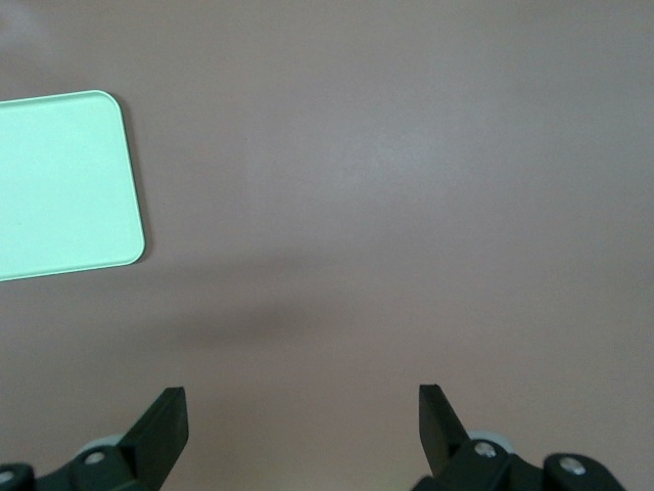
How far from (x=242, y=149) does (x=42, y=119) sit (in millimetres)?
306

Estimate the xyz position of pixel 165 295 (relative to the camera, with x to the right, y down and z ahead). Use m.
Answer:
(-0.264, 0.077, 0.633)

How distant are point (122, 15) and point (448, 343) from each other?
2.342 feet

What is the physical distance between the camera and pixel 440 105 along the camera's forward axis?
0.604 m

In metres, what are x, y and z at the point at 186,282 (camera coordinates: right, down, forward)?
(-0.229, 0.057, 0.631)

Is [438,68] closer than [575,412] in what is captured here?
Yes

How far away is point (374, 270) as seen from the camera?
0.632 m

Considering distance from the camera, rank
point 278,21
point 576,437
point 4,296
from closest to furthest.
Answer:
point 278,21, point 4,296, point 576,437

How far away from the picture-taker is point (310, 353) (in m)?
0.647

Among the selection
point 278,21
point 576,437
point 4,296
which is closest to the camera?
point 278,21

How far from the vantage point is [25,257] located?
61.6 centimetres

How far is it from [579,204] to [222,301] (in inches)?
23.28

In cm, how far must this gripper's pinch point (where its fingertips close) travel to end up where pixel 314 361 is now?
50.1

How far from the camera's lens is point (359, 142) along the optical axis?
0.609 m

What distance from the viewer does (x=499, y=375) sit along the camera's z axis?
655mm

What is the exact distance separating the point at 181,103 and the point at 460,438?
2.023 feet

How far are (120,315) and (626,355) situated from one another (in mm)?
839

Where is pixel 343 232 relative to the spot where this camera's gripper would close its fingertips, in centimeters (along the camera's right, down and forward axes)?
(3.3, -8.2, 46.1)

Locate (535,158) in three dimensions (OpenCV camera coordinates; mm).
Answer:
(323, -139, 615)

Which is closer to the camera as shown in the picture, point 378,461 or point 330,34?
point 330,34

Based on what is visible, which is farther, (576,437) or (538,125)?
(576,437)

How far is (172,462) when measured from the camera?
133 mm

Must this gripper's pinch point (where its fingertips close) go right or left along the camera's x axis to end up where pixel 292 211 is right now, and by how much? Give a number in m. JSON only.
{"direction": "left", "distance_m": 0.047}

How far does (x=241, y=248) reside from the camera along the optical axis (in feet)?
2.053

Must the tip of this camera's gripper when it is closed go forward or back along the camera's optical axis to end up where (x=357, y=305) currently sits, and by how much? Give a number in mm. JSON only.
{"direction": "forward", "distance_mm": 475}

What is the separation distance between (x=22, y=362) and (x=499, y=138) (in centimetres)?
84.6

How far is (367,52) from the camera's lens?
594mm
